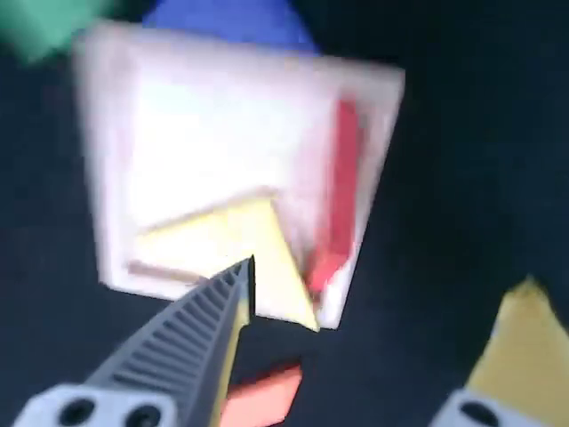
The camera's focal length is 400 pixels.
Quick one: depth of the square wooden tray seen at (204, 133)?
178mm.
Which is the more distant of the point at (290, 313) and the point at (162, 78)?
The point at (290, 313).
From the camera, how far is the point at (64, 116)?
178mm.
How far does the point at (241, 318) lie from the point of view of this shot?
112mm.
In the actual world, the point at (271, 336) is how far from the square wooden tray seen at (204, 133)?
118mm.
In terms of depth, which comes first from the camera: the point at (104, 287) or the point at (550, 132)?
The point at (550, 132).
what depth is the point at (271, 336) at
226mm.
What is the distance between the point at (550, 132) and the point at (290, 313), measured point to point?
146mm.
